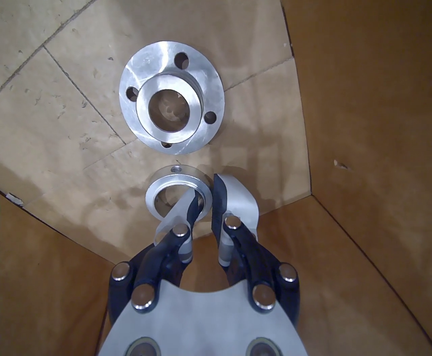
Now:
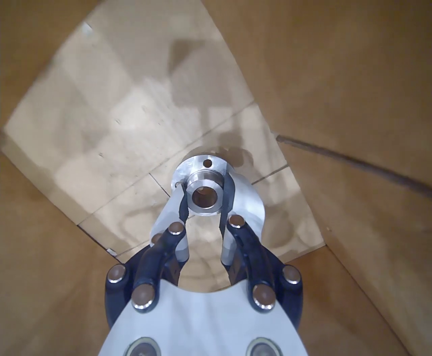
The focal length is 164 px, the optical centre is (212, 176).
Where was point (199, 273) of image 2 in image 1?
[150, 229]
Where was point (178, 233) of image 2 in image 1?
on the gripper
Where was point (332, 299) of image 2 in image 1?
[319, 259]
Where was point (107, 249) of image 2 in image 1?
[6, 195]
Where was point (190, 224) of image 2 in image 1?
[130, 157]
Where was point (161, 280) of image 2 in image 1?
on the gripper
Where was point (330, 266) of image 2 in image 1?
[316, 219]
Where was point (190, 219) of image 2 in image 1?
[129, 149]
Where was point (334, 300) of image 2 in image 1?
[322, 260]
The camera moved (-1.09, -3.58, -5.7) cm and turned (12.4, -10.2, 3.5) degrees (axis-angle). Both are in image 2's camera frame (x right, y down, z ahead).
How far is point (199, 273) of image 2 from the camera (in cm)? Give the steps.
Match in image 1: (150, 229)
Lens distortion: small
Corrected for the turn = (150, 229) rotated by (-12.4, 10.2, -3.5) degrees = (182, 271)
Disparity in x = 182 - 199 = -17 px
Pixels from centre = 182 - 212 = -30 px
Depth = (focal length · move right - pixels from centre · move ahead) / disparity = (164 · (-1.09) - (-30) · (-5.7)) / (-17) = (-178.76 - 171) / (-17) = -349.76 / (-17) = 20.6 cm
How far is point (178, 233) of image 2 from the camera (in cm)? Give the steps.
Match in image 1: it moves with the camera, so can't triangulate
Estimated depth ≈ 8.2 cm
